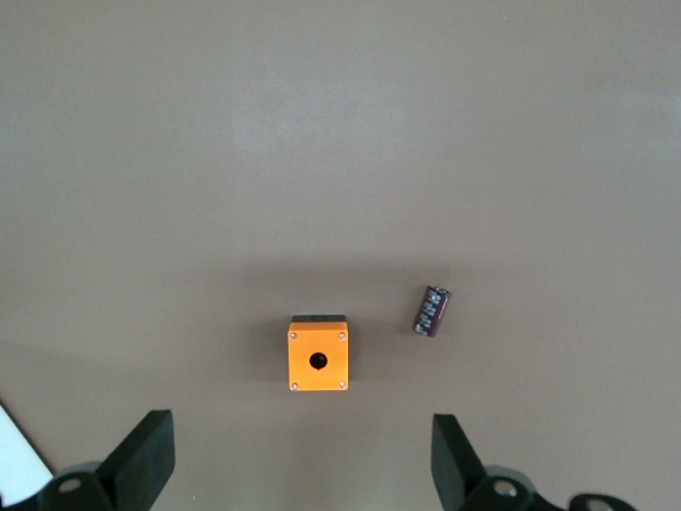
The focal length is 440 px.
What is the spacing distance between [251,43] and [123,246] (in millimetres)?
297

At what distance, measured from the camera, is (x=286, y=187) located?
0.55 metres

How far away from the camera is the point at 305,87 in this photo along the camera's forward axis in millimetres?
533

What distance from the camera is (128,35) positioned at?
51.7 centimetres

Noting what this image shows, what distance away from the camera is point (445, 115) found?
544mm

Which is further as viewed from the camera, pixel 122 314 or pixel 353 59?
pixel 122 314

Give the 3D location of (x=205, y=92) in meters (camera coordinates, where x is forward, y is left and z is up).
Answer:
(0.531, 0.162, 0.195)

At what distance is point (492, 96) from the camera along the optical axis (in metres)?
0.54

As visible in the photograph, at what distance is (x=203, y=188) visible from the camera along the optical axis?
0.55m

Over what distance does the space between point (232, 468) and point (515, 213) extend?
0.52 metres

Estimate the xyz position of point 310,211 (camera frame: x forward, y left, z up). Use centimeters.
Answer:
(55.9, 3.8, 5.5)

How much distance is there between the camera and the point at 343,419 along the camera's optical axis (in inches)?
24.04

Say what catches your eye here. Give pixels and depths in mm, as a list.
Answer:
- small dark cylinder (431,311): 566 mm

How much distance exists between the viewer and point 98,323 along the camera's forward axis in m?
0.58

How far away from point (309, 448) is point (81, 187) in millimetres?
460

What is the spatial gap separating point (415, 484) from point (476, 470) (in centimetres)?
59.3

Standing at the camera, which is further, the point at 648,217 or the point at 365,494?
the point at 365,494

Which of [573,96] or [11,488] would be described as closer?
[573,96]
